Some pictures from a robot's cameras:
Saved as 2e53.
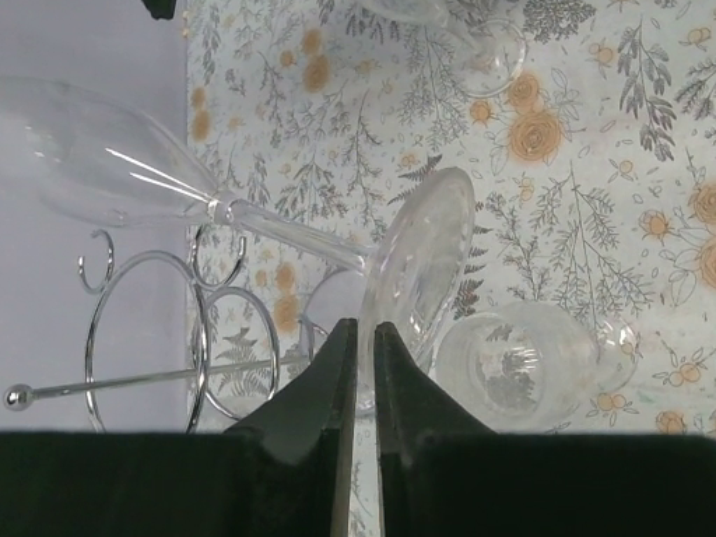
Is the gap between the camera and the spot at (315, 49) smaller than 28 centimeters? No.
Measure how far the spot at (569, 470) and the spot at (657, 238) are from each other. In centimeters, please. Roughly 39.9 centimeters.
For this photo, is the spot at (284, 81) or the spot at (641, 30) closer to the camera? The spot at (641, 30).
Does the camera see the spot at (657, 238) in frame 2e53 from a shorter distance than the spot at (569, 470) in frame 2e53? No.
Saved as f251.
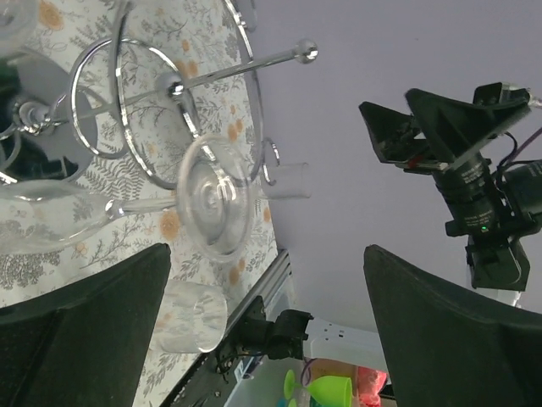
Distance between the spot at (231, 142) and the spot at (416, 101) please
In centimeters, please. Roughly 45.9 centimeters.
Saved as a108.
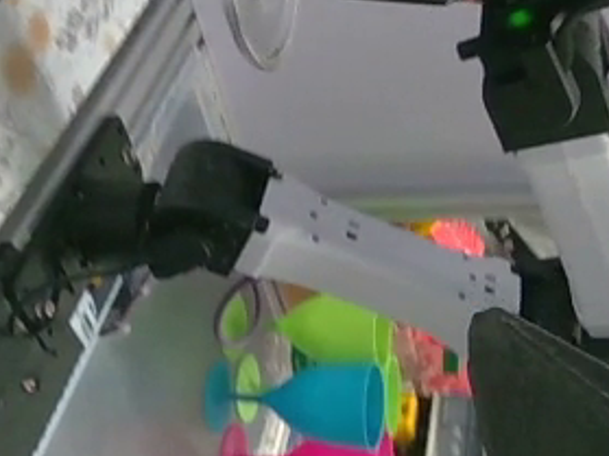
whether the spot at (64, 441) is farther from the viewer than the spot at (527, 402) Yes.
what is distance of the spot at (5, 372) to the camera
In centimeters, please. Roughly 55.0 centimeters.
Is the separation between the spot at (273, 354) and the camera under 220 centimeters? Yes.
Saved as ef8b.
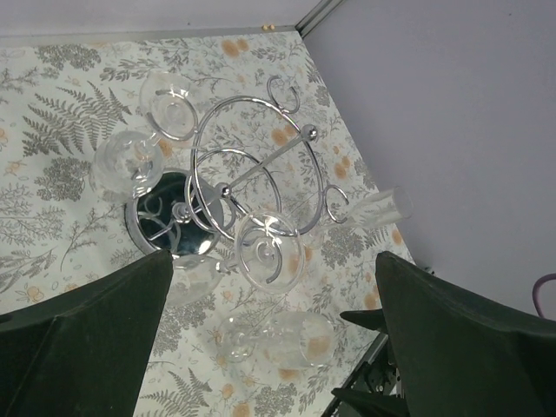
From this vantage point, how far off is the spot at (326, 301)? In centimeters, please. Roughly 65.6 centimeters.
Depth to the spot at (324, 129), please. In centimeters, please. Roughly 80.4 centimeters.
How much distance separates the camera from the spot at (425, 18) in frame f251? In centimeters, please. Roughly 65.8 centimeters.
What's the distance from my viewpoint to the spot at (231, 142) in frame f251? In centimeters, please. Roughly 70.8 centimeters.
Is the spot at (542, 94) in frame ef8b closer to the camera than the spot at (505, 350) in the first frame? No.
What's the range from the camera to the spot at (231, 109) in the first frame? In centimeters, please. Roughly 67.8 centimeters.
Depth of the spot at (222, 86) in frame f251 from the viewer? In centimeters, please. Roughly 68.6 centimeters.
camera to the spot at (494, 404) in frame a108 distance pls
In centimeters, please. Roughly 13.6 centimeters.
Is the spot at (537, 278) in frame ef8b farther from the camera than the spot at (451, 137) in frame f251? Yes.
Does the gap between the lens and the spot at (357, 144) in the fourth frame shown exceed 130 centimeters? No.
